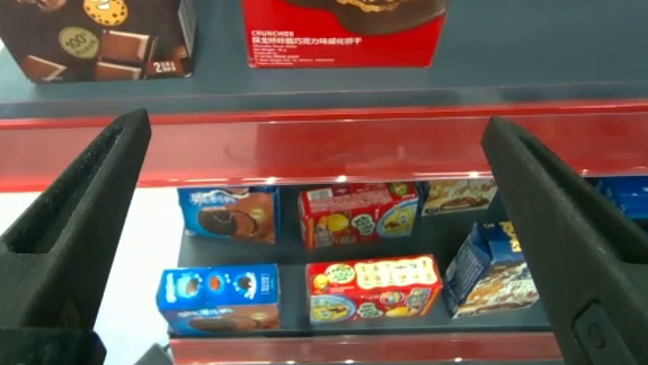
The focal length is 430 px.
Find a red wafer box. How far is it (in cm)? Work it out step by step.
Location: (374, 289)
Opposite edges: (309, 294), (441, 284)
Size in pixels = sqrt((441 - 309)^2 + (294 - 284)^2) = 132 px
Real size: about 14.4 cm
Depth = focal length * real size / size in pixels = 430 * 14.4 / 132 = 46.9 cm
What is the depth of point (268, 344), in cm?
50.5
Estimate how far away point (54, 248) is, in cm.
8.0
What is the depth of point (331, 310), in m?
0.486
